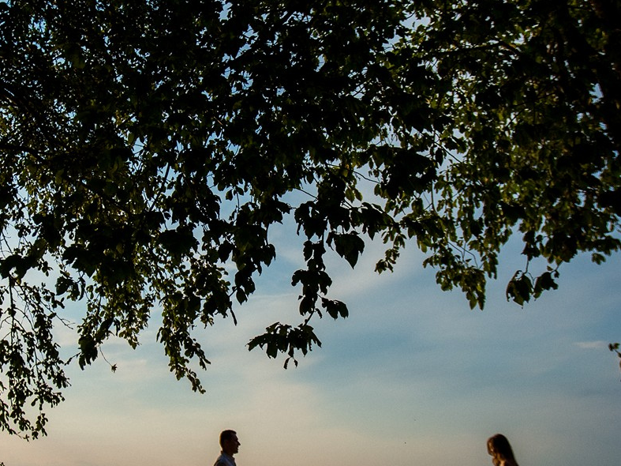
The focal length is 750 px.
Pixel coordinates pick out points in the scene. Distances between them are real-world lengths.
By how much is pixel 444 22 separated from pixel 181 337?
5.02 meters

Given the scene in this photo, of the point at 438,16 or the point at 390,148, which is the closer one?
the point at 390,148

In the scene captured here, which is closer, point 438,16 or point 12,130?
point 438,16

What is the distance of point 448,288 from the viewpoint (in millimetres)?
9970

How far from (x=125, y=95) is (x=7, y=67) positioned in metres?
4.72

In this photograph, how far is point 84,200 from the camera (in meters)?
7.43

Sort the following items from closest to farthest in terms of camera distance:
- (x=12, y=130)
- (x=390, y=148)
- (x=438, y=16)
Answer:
1. (x=390, y=148)
2. (x=438, y=16)
3. (x=12, y=130)

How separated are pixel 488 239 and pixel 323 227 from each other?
526 centimetres

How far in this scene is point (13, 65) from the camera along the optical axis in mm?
9918

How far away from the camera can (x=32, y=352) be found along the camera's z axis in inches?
421

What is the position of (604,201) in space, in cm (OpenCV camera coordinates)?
(201, -21, 536)

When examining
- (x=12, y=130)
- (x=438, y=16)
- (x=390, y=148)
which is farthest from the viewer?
(x=12, y=130)

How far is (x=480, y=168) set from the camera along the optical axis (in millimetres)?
8312

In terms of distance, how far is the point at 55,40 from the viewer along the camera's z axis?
9296 mm

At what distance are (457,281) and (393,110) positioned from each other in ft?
12.8

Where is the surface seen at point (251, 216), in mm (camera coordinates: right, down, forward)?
(-422, -116, 5268)

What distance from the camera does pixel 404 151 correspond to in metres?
5.39

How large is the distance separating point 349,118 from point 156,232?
172 cm

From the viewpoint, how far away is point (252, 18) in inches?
237

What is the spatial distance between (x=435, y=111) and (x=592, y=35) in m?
1.83

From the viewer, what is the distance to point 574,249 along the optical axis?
7842 mm

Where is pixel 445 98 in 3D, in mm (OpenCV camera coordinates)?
(1515, -1520, 8818)
